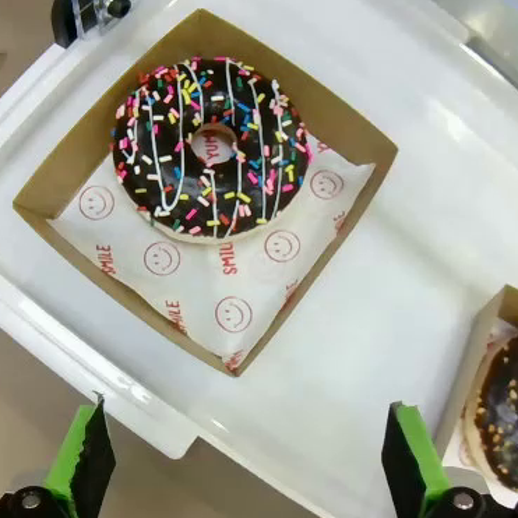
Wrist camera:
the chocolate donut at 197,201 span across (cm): 9
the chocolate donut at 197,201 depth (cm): 22
